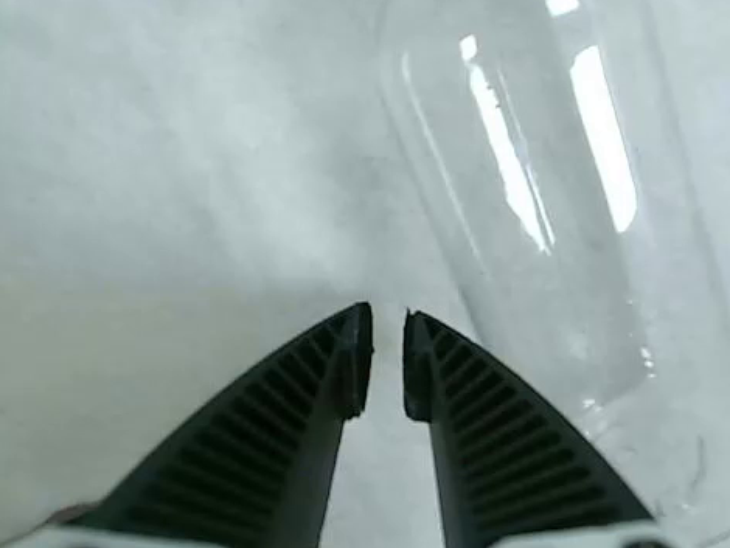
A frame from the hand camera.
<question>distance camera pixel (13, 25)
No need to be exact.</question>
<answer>Looks like 0.12 m.</answer>
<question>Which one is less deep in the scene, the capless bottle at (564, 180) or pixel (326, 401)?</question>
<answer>Pretty sure it's pixel (326, 401).</answer>
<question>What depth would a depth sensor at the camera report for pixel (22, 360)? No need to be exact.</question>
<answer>About 0.14 m.</answer>
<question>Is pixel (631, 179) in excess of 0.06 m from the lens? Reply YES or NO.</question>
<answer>YES.</answer>
